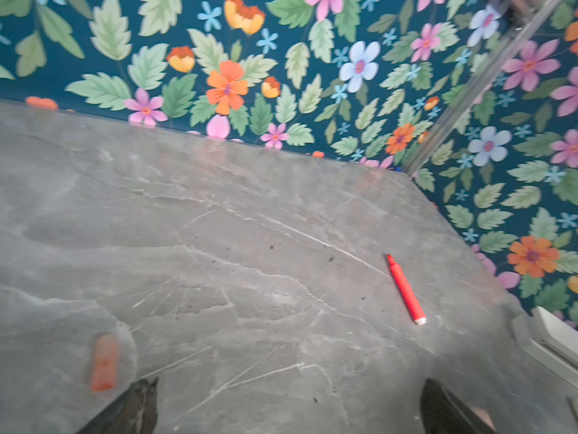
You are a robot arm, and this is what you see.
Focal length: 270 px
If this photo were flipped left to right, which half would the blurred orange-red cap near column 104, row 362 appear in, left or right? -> right
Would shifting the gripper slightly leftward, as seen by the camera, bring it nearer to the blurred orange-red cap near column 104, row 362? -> yes
